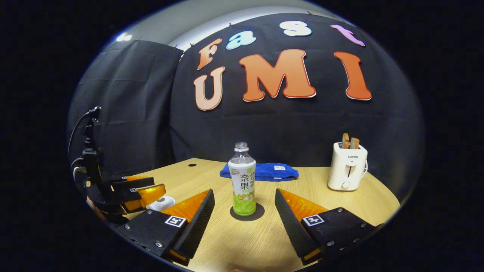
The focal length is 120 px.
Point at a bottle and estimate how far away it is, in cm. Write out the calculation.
Pixel: (242, 161)
Endpoints: (231, 179), (254, 179)
Apparent span = 254 - 231 = 23 px
True span ~ 4.4 cm
Depth = focal length * true span / apparent span = 120 * 4.4 / 23 = 23.0 cm
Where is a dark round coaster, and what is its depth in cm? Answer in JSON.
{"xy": [256, 215], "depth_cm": 23.2}
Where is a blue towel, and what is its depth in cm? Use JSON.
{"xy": [271, 172], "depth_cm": 44.6}
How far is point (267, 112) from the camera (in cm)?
52.1
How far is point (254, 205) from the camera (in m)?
0.239
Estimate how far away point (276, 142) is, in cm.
53.3
